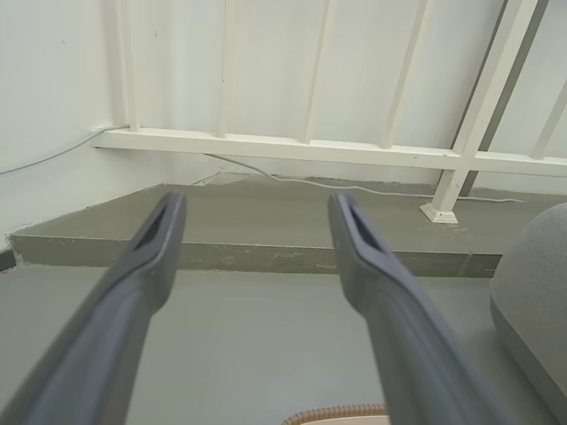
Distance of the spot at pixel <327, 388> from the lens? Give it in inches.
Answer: 24.2 inches
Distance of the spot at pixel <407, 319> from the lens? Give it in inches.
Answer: 3.0 inches
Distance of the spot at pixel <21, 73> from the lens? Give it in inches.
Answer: 21.7 inches
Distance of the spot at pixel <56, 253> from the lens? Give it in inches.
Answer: 27.9 inches
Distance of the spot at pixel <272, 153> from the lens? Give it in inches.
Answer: 31.4 inches
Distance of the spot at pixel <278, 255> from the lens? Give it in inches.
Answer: 31.3 inches
